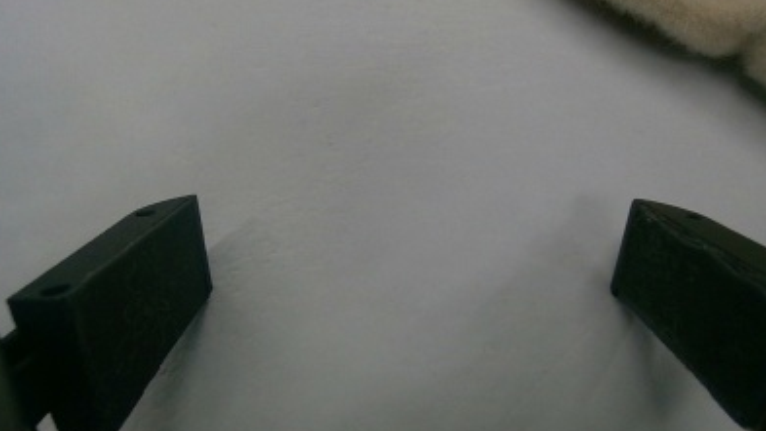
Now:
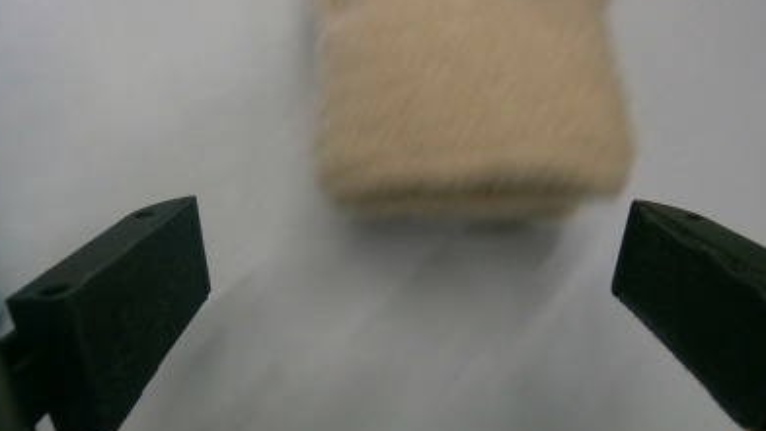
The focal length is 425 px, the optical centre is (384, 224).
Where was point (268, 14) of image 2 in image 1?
[277, 16]
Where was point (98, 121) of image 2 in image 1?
[79, 148]
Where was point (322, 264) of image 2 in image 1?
[336, 320]
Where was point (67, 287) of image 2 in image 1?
on the gripper
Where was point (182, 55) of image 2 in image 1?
[178, 67]
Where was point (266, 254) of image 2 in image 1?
[266, 307]
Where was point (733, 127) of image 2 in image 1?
out of view
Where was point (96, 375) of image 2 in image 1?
on the gripper
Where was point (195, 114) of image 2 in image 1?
[190, 135]
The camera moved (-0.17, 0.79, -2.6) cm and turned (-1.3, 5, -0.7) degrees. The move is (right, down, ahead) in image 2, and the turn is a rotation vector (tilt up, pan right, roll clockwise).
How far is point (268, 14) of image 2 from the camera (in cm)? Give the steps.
In image 1: (277, 16)
Lens distortion: small
Without the rotation = (277, 16) rotated by (1.3, -5, 0.7) degrees = (238, -3)
Disparity in x = 238 - 268 = -30 px
Pixels from centre = 238 - 384 = -146 px
Depth = (focal length * move right - pixels from centre * move ahead) / disparity = (425 * (-0.17) - (-146) * (-2.6)) / (-30) = (-72.25 - 379.6) / (-30) = -451.85 / (-30) = 15.1 cm
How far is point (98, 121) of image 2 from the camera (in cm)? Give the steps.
In image 1: (79, 148)
Lens distortion: small
Without the rotation = (79, 148) rotated by (1.3, -5, 0.7) degrees = (18, 128)
Disparity in x = 18 - 98 = -80 px
Pixels from centre = 18 - 384 = -366 px
Depth = (focal length * move right - pixels from centre * move ahead) / disparity = (425 * (-0.17) - (-366) * (-2.6)) / (-80) = (-72.25 - 951.6) / (-80) = -1023.85 / (-80) = 12.8 cm
